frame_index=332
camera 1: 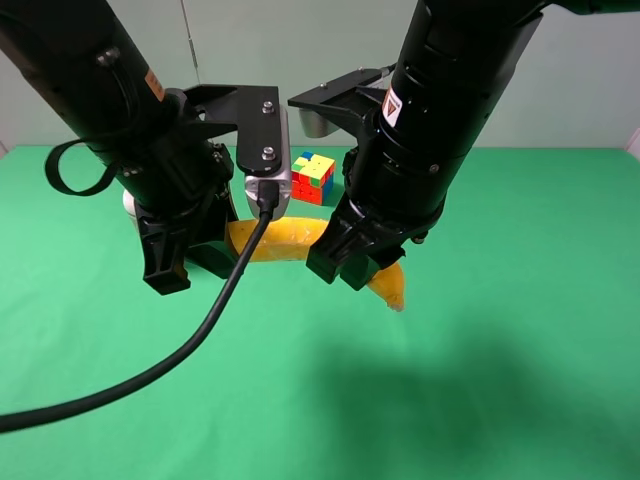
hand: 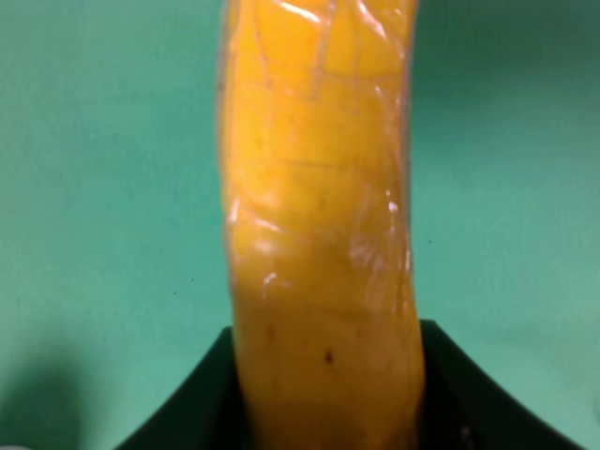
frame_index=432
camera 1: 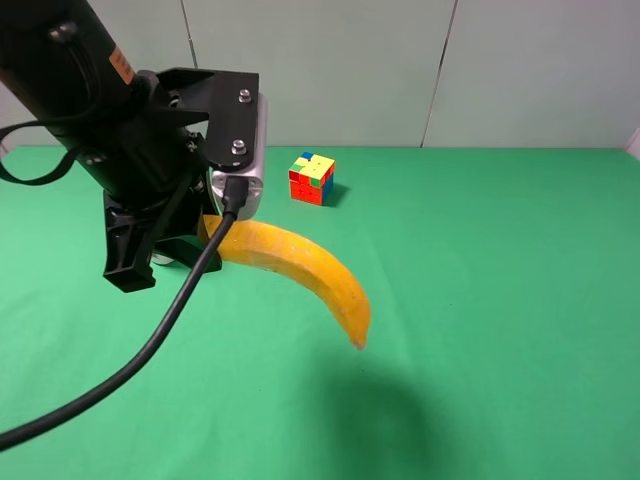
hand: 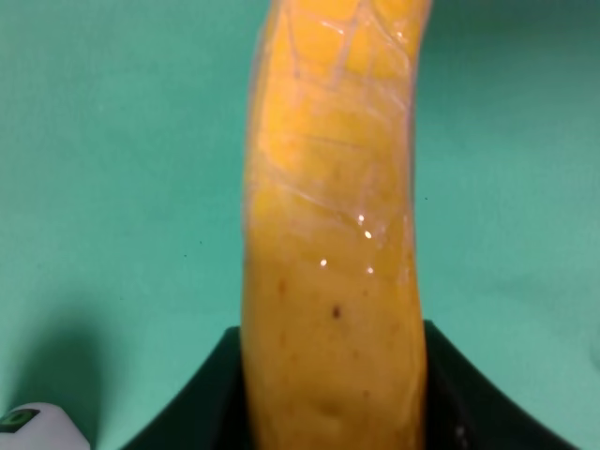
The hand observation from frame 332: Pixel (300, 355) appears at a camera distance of 9.4 cm.
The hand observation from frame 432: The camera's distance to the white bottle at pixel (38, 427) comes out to 30.5 cm.
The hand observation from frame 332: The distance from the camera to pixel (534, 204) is 29.0 cm.
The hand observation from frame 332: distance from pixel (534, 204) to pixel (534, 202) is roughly 0.1 cm
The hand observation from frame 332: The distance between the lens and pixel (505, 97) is 28.5 cm.
